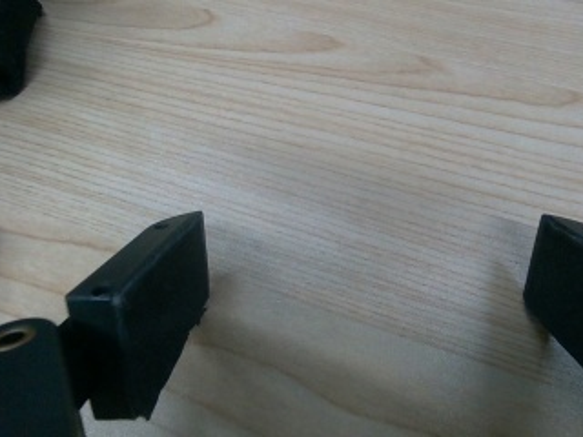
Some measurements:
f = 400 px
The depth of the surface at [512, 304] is 94mm.
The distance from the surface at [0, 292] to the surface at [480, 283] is 123mm.
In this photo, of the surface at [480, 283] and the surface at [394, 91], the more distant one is the surface at [394, 91].
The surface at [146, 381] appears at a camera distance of 66mm.
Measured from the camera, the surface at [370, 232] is 107mm away.
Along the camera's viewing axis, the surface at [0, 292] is 109mm out.
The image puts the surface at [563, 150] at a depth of 114mm.
